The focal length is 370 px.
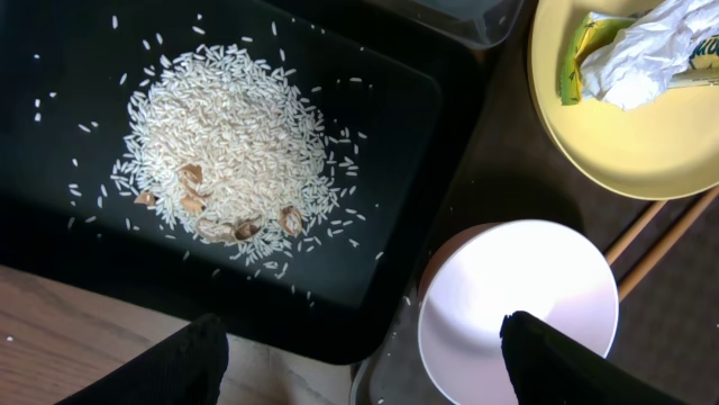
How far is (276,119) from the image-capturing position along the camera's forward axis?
21.6 cm

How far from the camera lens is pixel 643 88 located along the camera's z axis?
20.1 cm

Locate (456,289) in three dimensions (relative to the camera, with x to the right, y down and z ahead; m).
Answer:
(0.064, 0.058, 0.247)

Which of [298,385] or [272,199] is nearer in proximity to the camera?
[272,199]

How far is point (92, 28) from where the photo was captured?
0.661 ft

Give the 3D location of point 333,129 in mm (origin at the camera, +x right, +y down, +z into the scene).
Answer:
(-18, -45, 224)

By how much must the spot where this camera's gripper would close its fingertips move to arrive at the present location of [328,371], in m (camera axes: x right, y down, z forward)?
(-0.023, 0.083, 0.157)

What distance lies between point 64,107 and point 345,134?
0.161m

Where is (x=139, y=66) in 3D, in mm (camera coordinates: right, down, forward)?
(-127, -78, 207)

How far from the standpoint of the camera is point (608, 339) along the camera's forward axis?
0.699ft

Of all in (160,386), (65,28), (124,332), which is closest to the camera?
(160,386)

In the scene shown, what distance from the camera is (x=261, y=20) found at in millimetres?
210

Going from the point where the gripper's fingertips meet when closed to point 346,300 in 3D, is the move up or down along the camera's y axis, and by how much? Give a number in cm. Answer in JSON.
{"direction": "down", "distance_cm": 3.1}

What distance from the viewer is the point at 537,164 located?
0.242m

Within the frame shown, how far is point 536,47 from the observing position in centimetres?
21.5

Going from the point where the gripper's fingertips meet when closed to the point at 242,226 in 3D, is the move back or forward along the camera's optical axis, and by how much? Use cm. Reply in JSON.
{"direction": "forward", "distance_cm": 12.4}

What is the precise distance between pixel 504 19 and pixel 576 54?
0.049 m

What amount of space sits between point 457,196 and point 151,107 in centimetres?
19.3

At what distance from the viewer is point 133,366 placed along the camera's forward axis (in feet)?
0.219

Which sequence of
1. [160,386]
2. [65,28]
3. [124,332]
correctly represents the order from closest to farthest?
1. [160,386]
2. [65,28]
3. [124,332]

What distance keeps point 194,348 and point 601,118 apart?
0.264m

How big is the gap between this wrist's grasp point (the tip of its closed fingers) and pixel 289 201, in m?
0.142

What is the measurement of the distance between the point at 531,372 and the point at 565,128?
0.203 metres

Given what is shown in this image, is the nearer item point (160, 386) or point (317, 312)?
point (160, 386)

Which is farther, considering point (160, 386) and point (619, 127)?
point (619, 127)

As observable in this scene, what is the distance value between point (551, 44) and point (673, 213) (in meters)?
0.154

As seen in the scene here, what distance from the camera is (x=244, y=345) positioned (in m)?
0.243
